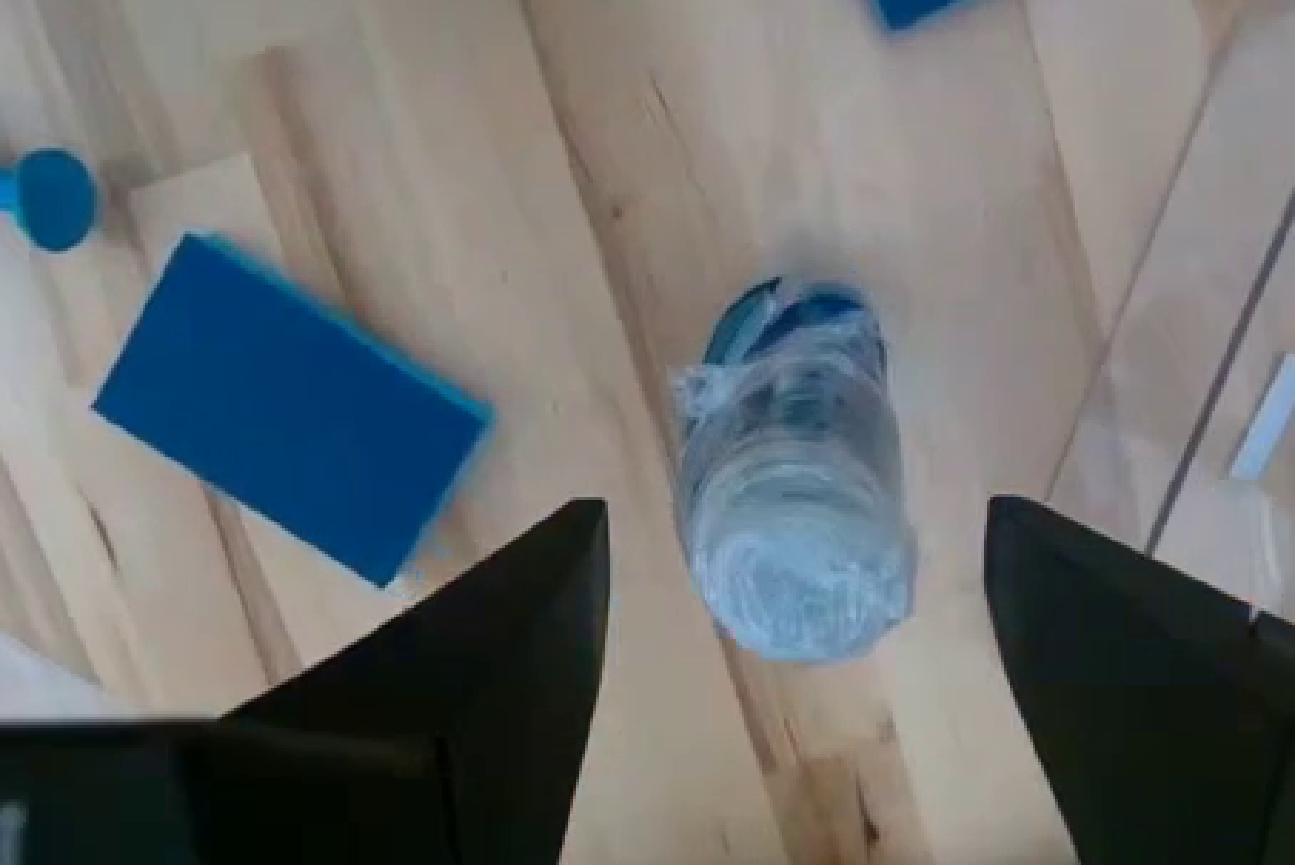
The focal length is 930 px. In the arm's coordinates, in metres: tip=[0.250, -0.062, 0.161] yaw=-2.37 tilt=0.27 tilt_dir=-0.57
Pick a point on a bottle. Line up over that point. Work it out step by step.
Bottle: at (800, 543)
Where the gripper would land: (804, 529)
Error right in the image ≈ -0.001 m
Error up in the image ≈ -0.002 m
Image right, in the arm's axes = (cos(yaw), sin(yaw)) = (cos(-2.37), sin(-2.37)) = (-0.717, -0.697)
Image up, in the arm's axes = (-sin(yaw), cos(yaw)) = (0.697, -0.717)
Move = error right × image right + error up × image up = -0.001 × (-0.717, -0.697) + (-0.002) × (0.697, -0.717) = (-0.001, 0.002) m
New position = tip + move = (0.250, -0.062) + (-0.001, 0.002) = (0.249, -0.060) m
Distance to move = √((-0.001)² + 0.002²) = 0.002 m
Lined up before the move (within 0.02 m)? 0.002 < 0.02, so yes
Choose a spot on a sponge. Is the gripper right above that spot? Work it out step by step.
Sponge: at (252, 386)
Where the gripper would land: (804, 529)
Error right in the image ≈ -0.161 m
Error up in the image ≈ 0.005 m
Image right, in the arm's axes = (cos(yaw), sin(yaw)) = (cos(-2.37), sin(-2.37)) = (-0.717, -0.697)
Image up, in the arm's axes = (-sin(yaw), cos(yaw)) = (0.697, -0.717)
Move = error right × image right + error up × image up = -0.161 × (-0.717, -0.697) + 0.005 × (0.697, -0.717) = (0.119, 0.109) m
New position = tip + move = (0.250, -0.062) + (0.119, 0.109) = (0.369, 0.047) m
Distance to move = √(0.119² + 0.109²) = 0.161 m
Lined up (within 0.02 m)? 0.161 ≥ 0.02, so no
